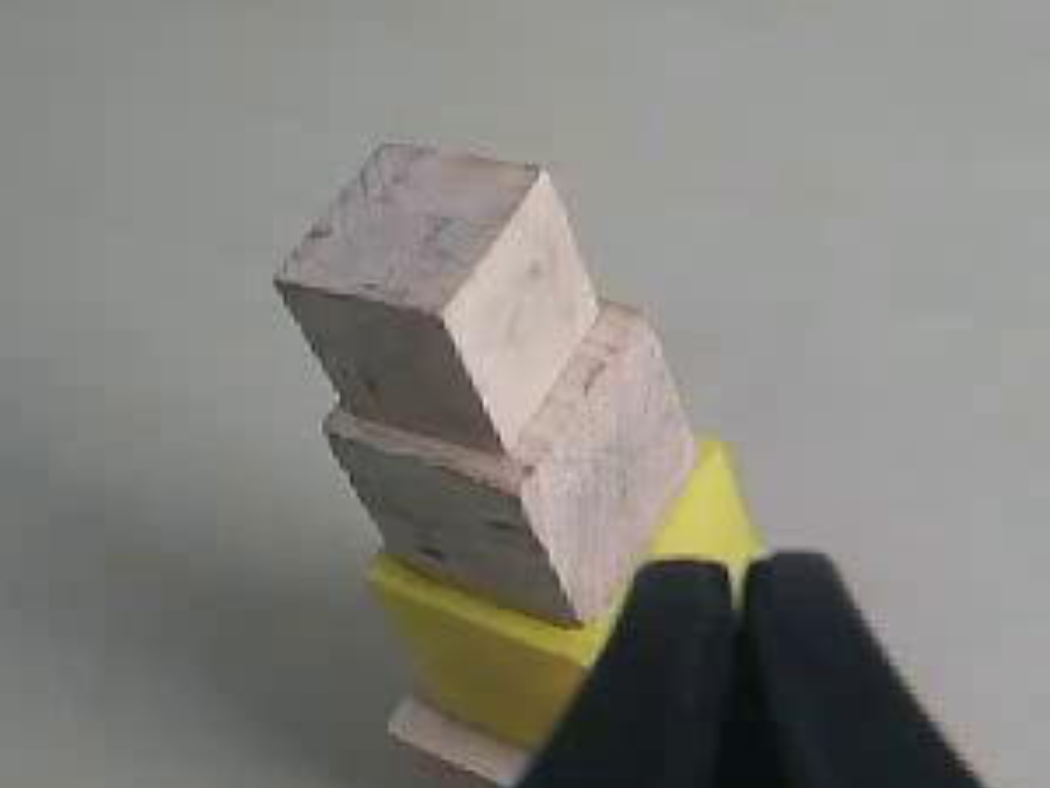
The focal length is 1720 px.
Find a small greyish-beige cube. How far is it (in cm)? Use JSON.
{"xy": [435, 292], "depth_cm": 30.9}
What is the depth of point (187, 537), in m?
0.58
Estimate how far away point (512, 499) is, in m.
0.33
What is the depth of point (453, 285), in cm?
31.0
